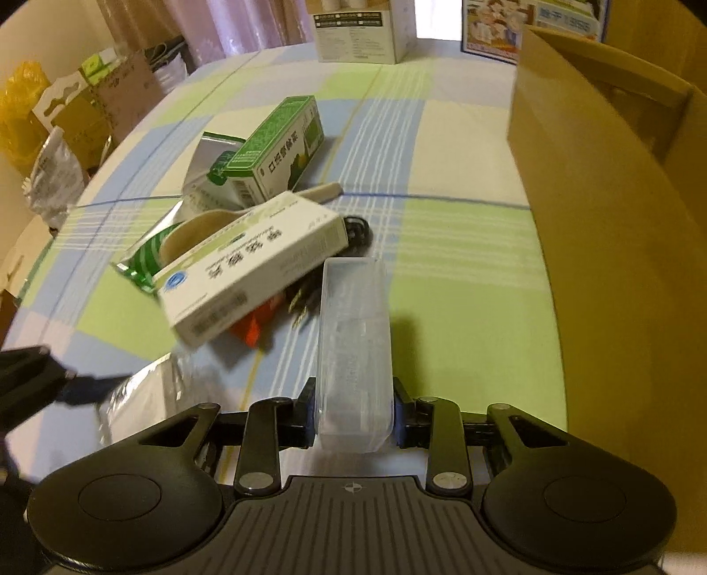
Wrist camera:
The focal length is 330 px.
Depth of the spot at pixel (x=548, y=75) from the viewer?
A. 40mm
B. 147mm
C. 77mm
B.

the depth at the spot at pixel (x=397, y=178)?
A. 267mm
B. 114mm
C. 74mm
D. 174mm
A.

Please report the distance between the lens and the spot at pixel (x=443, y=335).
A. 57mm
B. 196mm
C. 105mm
B.

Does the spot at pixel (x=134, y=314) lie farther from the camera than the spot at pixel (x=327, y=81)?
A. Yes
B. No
B.

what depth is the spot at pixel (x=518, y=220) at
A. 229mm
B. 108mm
A.

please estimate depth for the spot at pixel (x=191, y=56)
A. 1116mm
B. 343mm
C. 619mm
A.

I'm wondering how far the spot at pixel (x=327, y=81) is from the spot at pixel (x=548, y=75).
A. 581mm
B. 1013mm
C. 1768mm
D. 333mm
D.

